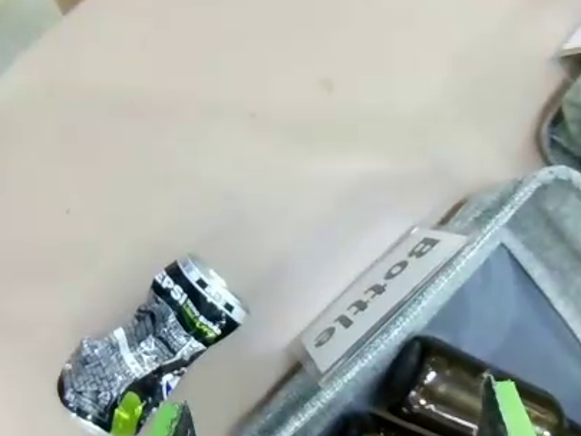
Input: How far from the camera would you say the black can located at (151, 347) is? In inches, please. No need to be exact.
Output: 12 in
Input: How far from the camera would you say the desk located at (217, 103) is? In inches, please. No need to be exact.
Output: 14 in
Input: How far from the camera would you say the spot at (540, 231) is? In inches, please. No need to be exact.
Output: 13 in
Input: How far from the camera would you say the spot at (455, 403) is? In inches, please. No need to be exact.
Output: 11 in
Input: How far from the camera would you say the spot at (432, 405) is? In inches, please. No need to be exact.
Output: 11 in
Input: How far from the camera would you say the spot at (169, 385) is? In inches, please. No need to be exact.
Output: 13 in
